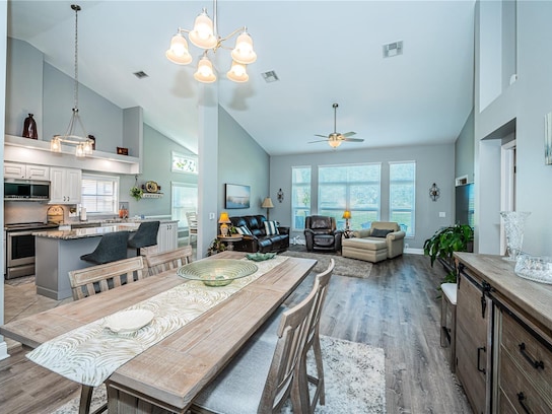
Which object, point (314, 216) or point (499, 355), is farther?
point (314, 216)

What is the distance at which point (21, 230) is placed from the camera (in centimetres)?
421

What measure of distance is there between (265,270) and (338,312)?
1716 mm

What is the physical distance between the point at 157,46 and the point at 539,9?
14.8ft

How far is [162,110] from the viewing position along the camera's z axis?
607 cm

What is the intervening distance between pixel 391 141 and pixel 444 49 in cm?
334

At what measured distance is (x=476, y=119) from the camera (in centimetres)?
291

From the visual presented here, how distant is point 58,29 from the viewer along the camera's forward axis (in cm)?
410

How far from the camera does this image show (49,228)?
182 inches

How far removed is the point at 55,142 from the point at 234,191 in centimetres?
382

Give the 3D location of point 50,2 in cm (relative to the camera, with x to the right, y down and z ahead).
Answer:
(-315, -284, 349)

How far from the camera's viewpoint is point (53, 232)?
3.47 meters

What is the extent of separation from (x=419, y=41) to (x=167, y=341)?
180 inches

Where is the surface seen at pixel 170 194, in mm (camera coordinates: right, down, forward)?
(-3157, -376, 7656)

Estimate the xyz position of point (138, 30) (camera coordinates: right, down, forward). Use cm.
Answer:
(-209, -267, 386)

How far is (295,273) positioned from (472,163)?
496 centimetres

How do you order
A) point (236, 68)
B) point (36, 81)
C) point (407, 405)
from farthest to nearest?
point (36, 81) > point (236, 68) > point (407, 405)

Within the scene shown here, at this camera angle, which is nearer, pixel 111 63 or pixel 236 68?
pixel 236 68

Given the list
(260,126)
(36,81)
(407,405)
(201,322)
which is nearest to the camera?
(201,322)

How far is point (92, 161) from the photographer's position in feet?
18.1

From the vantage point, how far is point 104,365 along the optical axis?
826mm

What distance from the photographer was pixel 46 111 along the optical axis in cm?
499

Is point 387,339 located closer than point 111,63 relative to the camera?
Yes
